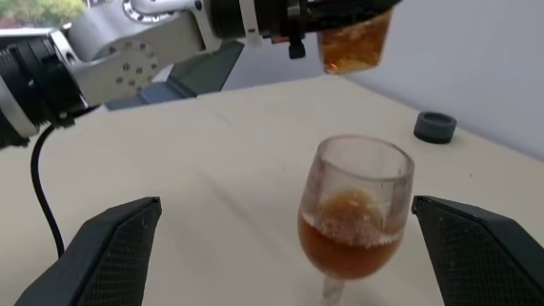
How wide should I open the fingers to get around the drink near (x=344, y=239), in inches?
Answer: about 2.1 in
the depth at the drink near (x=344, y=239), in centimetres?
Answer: about 21.7 cm
